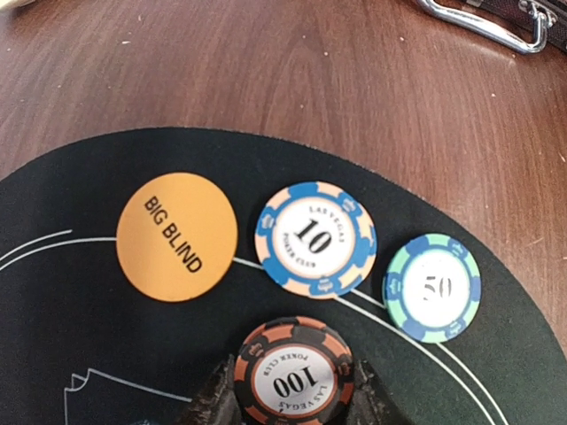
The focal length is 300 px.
**Depth of the spot at <354, 289> from the viewer?
1: 20.7 cm
2: 41.5 cm
3: 83.3 cm
4: 10.3 cm**
4

**Camera-to-spot at <172, 15> range?
1: 14.2 cm
2: 9.4 cm**
1

**Measured from the camera, is the spot at <315, 169> farther than the spot at <325, 329>?
1: No
2: Yes**
2

**Report the depth value at the spot at <61, 323>.
1: 4.7 cm
2: 9.8 cm**
2

**What is the direct line distance between the spot at <502, 36> and the spot at <315, 169>?
1: 16.5 cm
2: 30.1 cm**
1

